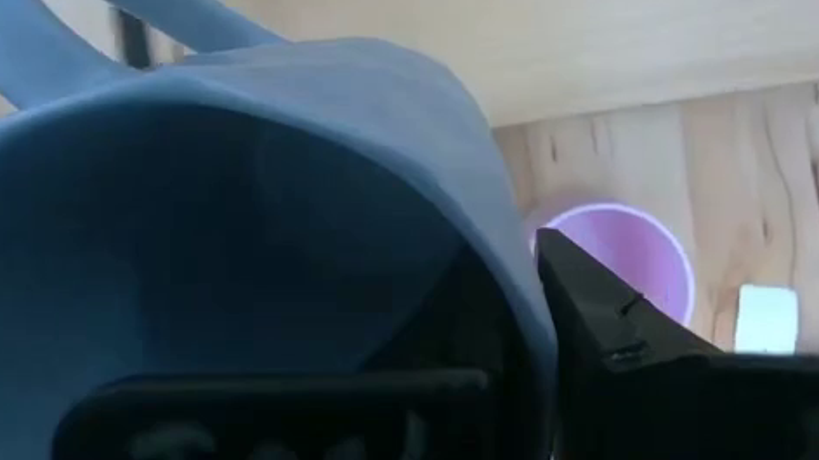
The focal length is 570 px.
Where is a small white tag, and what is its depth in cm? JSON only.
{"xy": [769, 302], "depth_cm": 35.7}
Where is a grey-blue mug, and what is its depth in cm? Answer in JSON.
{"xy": [98, 285], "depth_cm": 9.7}
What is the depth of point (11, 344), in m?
0.082
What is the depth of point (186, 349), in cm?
11.2
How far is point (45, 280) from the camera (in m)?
0.087
